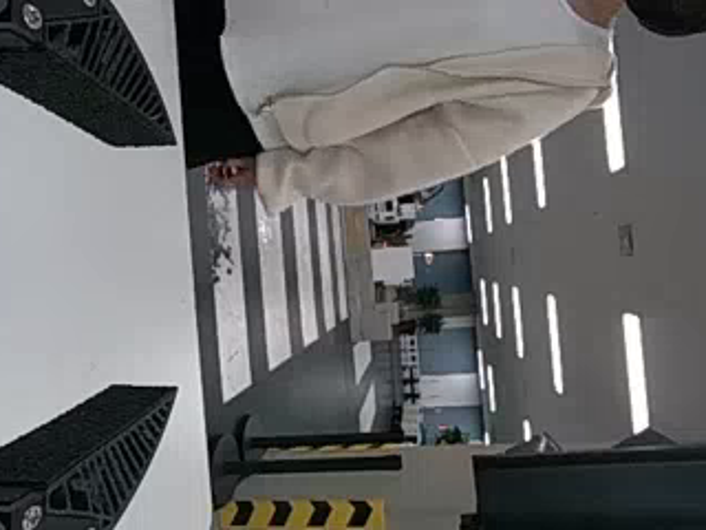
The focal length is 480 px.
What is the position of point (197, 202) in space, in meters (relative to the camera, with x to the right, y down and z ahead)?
(-0.766, -0.310, 2.345)

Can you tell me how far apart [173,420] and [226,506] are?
2.008 m

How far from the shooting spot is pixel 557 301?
5.944 m

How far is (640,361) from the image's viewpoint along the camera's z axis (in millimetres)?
3734

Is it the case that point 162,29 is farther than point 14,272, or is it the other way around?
point 162,29

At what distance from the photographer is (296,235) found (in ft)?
13.652

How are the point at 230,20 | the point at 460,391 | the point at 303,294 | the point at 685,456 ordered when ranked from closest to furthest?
the point at 230,20 < the point at 685,456 < the point at 303,294 < the point at 460,391

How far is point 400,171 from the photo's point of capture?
0.777 m

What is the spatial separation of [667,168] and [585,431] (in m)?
3.221

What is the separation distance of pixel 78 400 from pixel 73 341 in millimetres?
54

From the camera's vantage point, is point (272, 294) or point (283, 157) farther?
point (272, 294)

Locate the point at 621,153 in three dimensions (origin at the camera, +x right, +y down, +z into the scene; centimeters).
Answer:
(210.3, -87.6, 377.1)

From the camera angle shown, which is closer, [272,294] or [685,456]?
[685,456]

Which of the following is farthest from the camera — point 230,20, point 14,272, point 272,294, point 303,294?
point 303,294

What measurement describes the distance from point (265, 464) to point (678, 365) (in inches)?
107.98

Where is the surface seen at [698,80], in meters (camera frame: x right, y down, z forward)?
(1.966, -1.051, 2.734)

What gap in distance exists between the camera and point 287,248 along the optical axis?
3863 millimetres

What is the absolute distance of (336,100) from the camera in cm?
72.8

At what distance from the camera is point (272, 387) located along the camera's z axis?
3.218m

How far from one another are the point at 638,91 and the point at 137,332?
3.922m

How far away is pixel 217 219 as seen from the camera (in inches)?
101.09

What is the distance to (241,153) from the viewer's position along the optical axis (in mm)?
854

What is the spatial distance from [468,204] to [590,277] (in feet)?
17.008
